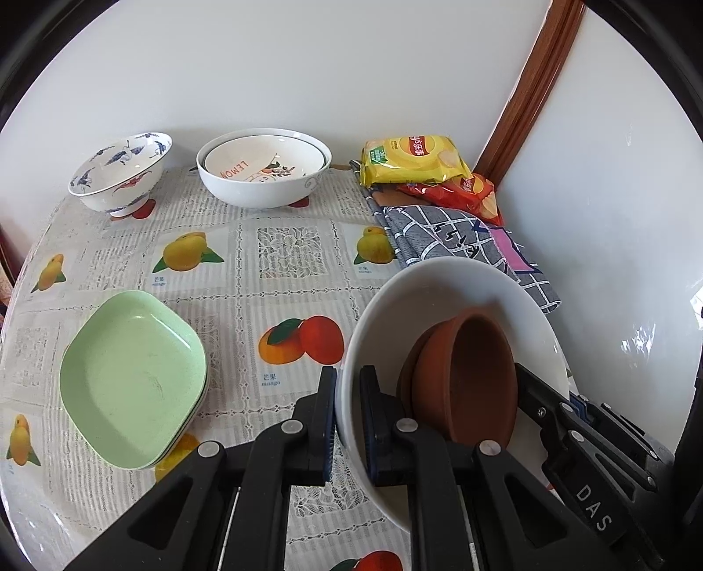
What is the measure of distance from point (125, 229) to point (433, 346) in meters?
0.412

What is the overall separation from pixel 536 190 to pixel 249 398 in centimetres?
66.9

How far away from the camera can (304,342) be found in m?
0.261

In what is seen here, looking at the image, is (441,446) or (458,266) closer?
(441,446)

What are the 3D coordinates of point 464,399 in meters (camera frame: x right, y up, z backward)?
(0.060, -0.048, -0.124)

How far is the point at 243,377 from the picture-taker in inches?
8.92

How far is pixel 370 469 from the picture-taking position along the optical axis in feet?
0.226

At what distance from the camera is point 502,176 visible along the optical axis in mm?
541

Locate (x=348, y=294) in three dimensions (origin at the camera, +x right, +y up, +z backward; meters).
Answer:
(0.001, 0.014, -0.304)

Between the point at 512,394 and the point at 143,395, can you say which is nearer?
the point at 512,394

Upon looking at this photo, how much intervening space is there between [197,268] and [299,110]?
0.333m

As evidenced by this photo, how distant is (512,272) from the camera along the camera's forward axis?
364 millimetres

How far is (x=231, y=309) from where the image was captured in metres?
0.259

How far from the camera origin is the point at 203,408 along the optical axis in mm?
201

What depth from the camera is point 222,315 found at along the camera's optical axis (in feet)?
0.831

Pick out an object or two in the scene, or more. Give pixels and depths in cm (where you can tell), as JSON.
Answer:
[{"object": "large white bowl", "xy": [452, 286], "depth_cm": 12.2}, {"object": "fruit-print tablecloth", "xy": [286, 250], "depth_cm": 31.9}, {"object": "blue-patterned bowl", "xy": [120, 171]}]

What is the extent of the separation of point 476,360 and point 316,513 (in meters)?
0.176

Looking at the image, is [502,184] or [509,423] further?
[502,184]
